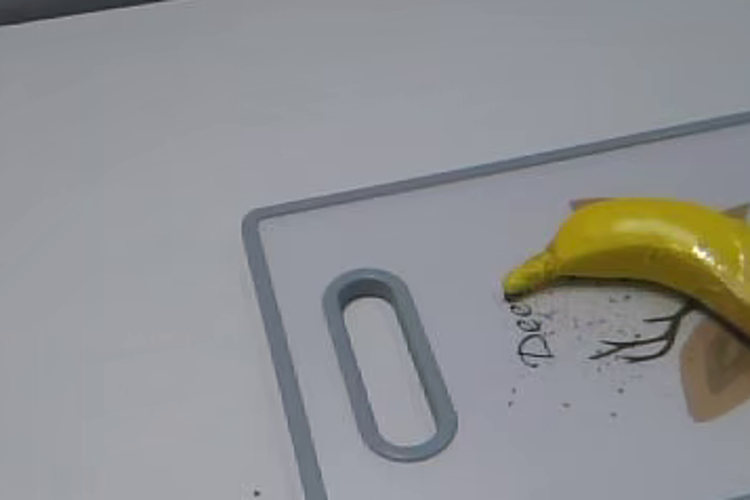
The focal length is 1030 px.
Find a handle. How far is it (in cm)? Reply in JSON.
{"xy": [362, 284], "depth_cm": 48.1}
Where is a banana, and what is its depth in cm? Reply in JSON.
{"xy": [679, 244], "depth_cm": 44.2}
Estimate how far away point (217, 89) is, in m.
0.592
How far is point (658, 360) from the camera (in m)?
0.438
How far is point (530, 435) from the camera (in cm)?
41.8
